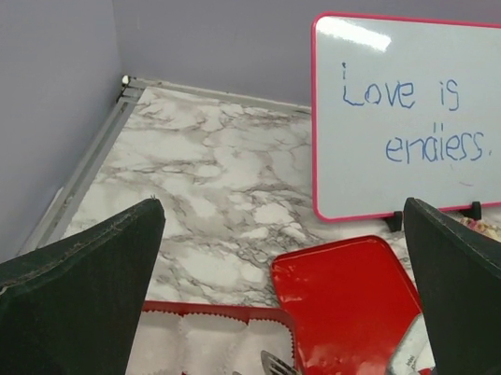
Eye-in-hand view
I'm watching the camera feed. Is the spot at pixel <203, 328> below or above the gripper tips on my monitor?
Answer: below
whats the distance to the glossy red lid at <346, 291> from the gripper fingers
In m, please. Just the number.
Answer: 0.421
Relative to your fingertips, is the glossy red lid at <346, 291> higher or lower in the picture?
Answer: lower
